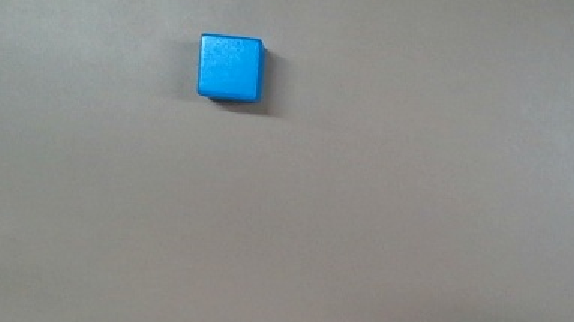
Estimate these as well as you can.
Does the blue block at (231,60) fit in 2 centimetres of space side to side? Return a boolean.
false

